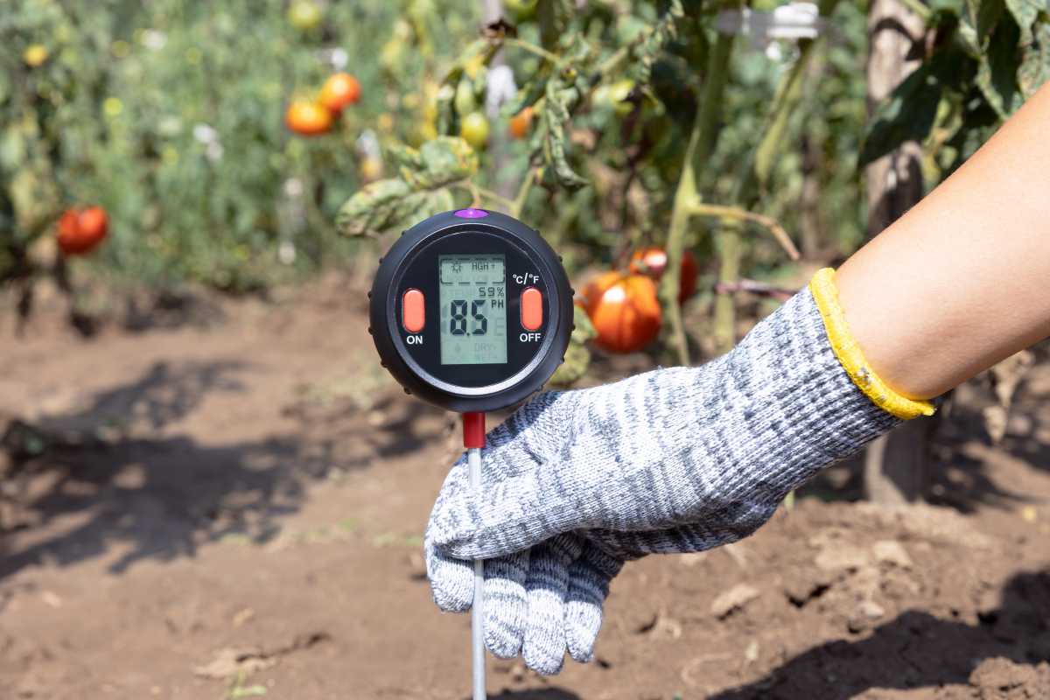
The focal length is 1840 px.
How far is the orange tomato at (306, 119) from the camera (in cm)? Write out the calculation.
Edge pixels: (284, 118), (334, 118)
Actual size ≈ 4.8 cm
Apparent size = 334 - 284 = 50 px
Depth = focal length × actual size / apparent size = 1840 × 4.8 / 50 = 176.6 cm
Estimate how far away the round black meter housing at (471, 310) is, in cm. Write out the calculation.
Edge pixels: (369, 307), (574, 307)
Actual size ≈ 7.2 cm
Apparent size = 574 - 369 = 205 px
Depth = focal length × actual size / apparent size = 1840 × 7.2 / 205 = 64.6 cm
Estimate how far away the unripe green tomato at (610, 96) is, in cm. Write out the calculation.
Edge pixels: (592, 94), (632, 93)
Actual size ≈ 2.0 cm
Apparent size = √((632 - 592)² + (94 - 93)²) = 40 px
Depth = focal length × actual size / apparent size = 1840 × 2.0 / 40 = 92.0 cm
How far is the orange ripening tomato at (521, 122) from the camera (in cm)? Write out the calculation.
Edge pixels: (530, 107), (513, 137)
Actual size ≈ 2.3 cm
Apparent size = √((530 - 513)² + (137 - 107)²) = 34 px
Depth = focal length × actual size / apparent size = 1840 × 2.3 / 34 = 124.5 cm
